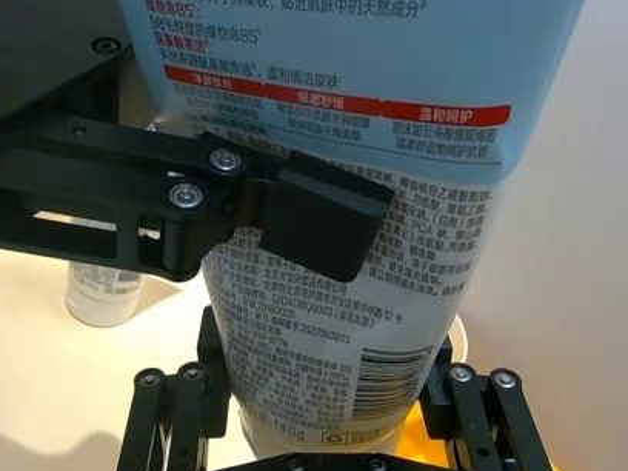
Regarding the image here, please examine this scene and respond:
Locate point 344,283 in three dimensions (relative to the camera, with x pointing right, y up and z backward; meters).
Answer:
(0.005, -0.009, -0.110)

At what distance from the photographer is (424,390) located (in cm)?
15.4

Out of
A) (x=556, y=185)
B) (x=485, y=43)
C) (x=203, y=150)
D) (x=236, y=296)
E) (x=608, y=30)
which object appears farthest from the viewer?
(x=556, y=185)

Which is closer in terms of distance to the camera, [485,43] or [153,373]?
[485,43]

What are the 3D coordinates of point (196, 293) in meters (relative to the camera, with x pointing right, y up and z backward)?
(-0.087, -0.042, -0.443)

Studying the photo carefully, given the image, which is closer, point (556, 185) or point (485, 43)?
point (485, 43)

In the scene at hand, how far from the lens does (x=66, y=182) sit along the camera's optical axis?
87 millimetres

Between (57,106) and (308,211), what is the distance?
0.044 metres

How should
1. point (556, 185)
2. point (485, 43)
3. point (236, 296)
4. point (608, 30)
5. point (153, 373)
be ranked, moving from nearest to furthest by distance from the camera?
1. point (485, 43)
2. point (236, 296)
3. point (153, 373)
4. point (608, 30)
5. point (556, 185)

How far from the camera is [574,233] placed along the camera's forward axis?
1.097 ft

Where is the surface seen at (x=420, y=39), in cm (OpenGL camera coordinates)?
(1.3, 2.4, -7.4)

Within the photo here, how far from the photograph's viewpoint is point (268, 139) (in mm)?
94

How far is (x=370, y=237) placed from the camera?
9.5cm

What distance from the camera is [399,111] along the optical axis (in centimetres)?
8.2

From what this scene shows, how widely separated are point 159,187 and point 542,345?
1.045 ft

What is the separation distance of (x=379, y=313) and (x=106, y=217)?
5.2 cm

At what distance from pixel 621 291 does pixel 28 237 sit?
0.299 meters

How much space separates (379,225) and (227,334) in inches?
2.41

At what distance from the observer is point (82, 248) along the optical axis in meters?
0.106

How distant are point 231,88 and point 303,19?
18 mm

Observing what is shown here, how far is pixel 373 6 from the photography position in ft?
0.238

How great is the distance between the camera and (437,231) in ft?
0.315

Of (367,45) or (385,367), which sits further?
(385,367)
